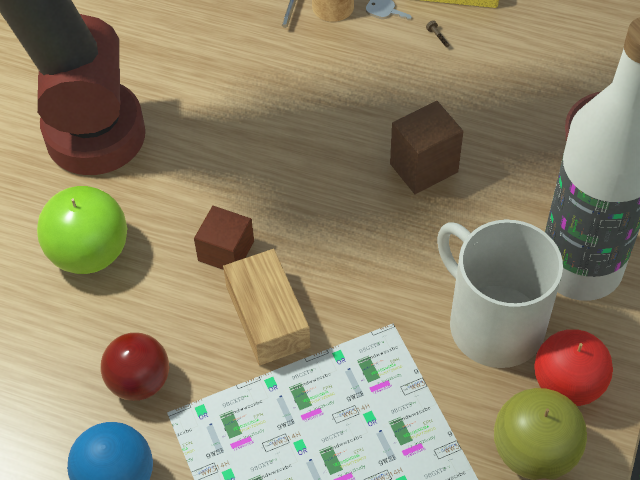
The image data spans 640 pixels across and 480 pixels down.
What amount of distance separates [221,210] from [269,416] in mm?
193

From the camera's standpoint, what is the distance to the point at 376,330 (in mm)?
1071

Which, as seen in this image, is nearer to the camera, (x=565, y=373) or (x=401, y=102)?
(x=565, y=373)

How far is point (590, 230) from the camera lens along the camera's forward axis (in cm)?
99.7

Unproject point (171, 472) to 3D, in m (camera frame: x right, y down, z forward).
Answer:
(-0.121, 0.189, 1.002)

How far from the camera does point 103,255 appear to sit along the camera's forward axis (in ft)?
3.507

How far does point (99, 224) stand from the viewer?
3.477ft

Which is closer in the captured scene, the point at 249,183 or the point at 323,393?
the point at 323,393

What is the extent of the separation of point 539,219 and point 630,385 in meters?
0.181

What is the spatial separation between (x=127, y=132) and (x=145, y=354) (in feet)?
0.820

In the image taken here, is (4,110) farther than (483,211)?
Yes

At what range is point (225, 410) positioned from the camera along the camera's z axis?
40.60 inches

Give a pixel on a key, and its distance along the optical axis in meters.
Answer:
(384, 9), 1.278 meters

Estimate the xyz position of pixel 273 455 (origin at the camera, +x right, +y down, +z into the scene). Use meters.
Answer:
(-0.038, 0.177, 1.008)

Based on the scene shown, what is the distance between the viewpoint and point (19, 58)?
4.116 feet

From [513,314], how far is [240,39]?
458mm

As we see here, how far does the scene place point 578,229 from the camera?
1.004 meters

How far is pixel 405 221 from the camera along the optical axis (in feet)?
3.723
